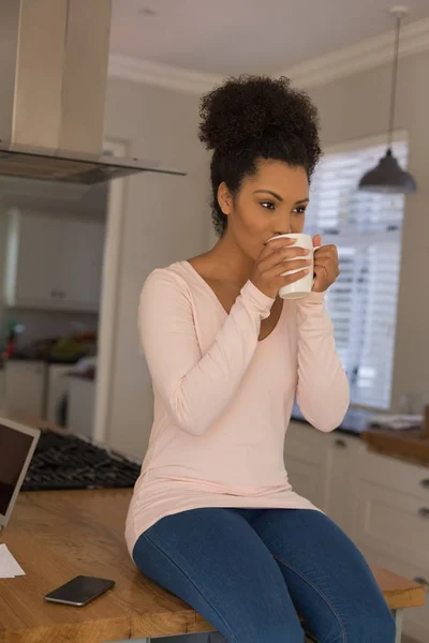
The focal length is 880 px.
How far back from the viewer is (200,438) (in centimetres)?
156

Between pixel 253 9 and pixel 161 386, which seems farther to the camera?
pixel 253 9

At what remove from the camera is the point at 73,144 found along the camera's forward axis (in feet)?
9.25

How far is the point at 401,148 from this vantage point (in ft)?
14.0

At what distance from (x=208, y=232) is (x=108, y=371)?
1.06 m

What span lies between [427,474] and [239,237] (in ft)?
5.87

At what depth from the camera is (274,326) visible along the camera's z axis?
1.69 m

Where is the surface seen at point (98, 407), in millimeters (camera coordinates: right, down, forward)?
(-698, 518, 5254)

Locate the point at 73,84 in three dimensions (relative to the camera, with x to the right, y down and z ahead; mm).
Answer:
(-457, -770, 2840)

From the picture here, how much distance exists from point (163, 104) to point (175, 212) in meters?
0.65

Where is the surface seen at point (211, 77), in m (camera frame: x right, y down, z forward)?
(-0.02, -1.47, 5.27)

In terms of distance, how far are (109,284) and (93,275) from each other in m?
3.16

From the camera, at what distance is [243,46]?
459cm

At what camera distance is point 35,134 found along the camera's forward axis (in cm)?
276

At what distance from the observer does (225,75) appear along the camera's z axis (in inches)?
206

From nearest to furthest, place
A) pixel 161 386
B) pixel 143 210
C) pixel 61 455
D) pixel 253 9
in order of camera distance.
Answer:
pixel 161 386
pixel 61 455
pixel 253 9
pixel 143 210

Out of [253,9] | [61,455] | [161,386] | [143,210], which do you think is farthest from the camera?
[143,210]

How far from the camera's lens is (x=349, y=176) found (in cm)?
469

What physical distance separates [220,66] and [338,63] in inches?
29.8

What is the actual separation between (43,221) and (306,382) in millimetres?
6706

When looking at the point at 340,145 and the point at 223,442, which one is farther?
the point at 340,145

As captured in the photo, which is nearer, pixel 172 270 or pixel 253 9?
pixel 172 270

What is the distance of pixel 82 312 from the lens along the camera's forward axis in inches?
336
